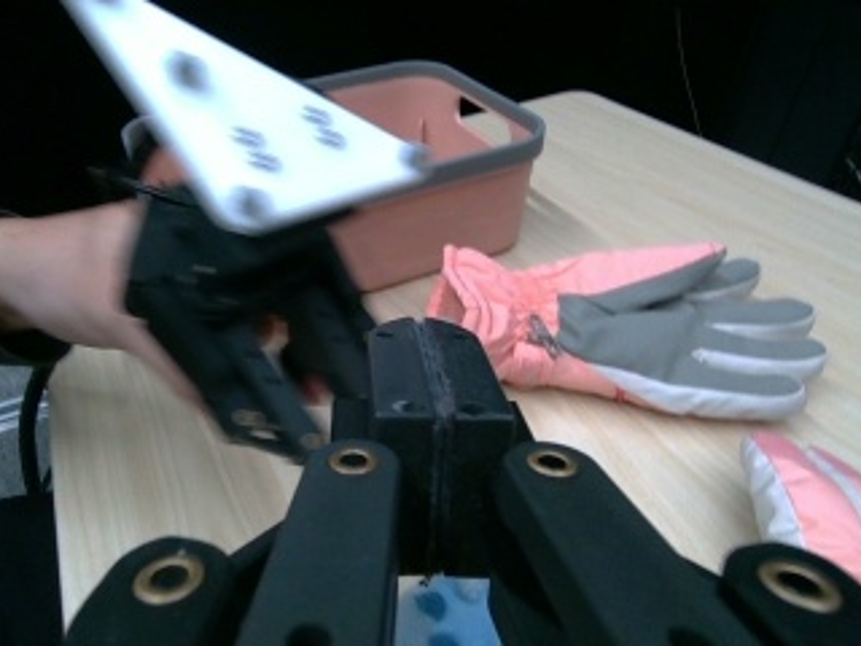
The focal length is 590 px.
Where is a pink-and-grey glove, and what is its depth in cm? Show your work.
Pixel: (628, 324)
Opposite edges: (428, 304), (814, 339)
Size in pixels = √((814 - 428)² + (339 - 304)²) = 388 px
Actual size ≈ 21.0 cm
Depth = focal length × actual size / size in pixels = 590 × 21.0 / 388 = 31.9 cm
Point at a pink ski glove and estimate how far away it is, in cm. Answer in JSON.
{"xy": [824, 510], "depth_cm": 21.0}
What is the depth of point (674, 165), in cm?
52.2
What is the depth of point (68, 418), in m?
0.338
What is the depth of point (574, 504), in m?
0.060
